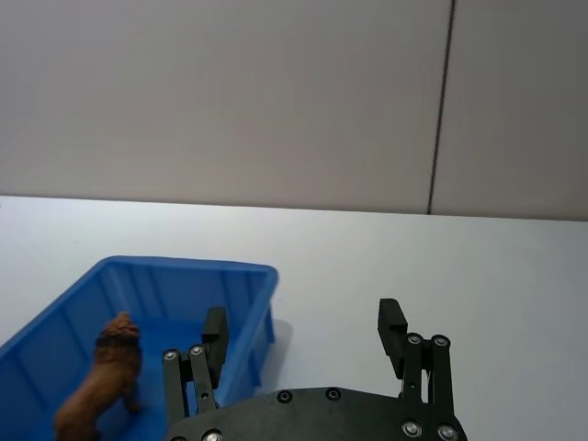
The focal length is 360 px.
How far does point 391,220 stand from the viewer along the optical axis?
521mm

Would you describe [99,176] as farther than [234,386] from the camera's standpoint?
Yes

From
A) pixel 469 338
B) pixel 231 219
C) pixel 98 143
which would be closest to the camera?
pixel 469 338

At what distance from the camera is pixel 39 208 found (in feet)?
2.125

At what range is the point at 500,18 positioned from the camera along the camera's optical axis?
1.327 feet

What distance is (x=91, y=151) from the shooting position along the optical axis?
0.631 meters

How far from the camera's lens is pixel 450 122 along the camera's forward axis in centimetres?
46.9

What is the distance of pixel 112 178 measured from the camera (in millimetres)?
652

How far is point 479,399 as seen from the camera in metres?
0.277

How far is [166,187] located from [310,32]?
352mm

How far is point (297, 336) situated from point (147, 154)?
0.427 m

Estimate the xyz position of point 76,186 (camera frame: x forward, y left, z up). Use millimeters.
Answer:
(678, 409, 64)

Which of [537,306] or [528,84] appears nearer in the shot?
[537,306]

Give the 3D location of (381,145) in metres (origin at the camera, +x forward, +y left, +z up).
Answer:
(0.506, -0.124, 0.105)

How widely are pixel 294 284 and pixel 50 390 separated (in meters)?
0.243

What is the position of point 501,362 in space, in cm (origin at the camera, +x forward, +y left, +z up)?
(30.4, -17.6, -12.0)

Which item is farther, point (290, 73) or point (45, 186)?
point (45, 186)

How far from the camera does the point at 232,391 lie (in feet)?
0.733

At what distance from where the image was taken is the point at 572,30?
1.290 ft

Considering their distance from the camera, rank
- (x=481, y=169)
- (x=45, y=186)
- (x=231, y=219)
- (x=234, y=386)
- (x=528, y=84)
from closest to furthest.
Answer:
1. (x=234, y=386)
2. (x=528, y=84)
3. (x=481, y=169)
4. (x=231, y=219)
5. (x=45, y=186)

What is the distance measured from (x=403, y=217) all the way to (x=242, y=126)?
27.5cm

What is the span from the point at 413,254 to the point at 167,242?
337 mm

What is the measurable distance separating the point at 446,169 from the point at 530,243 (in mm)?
139
